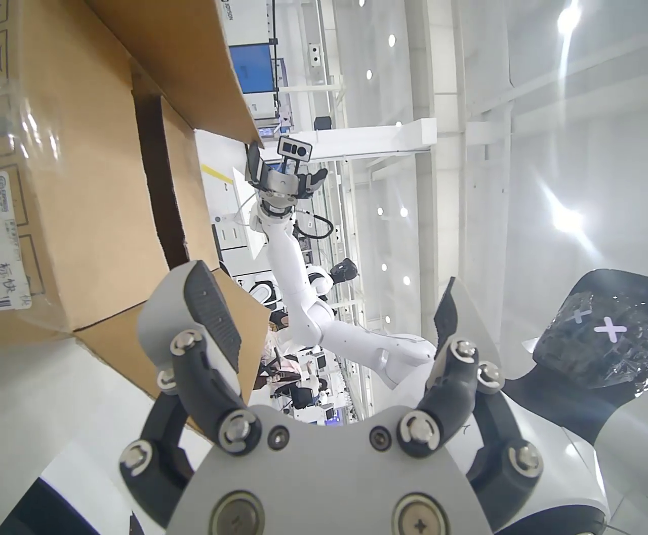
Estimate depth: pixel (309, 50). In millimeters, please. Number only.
5128
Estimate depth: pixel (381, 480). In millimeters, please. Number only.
50
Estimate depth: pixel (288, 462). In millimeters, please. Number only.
52
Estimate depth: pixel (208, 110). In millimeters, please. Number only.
308
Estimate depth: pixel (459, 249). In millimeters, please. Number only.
5366
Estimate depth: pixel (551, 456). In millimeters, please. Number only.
266
